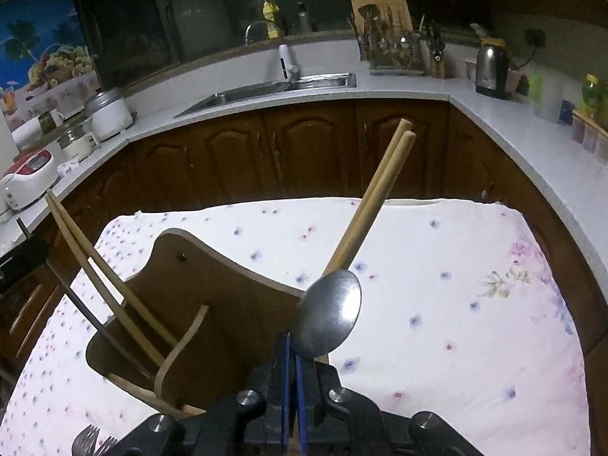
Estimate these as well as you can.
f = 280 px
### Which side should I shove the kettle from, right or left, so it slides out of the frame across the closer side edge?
left

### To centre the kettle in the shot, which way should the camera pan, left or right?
right

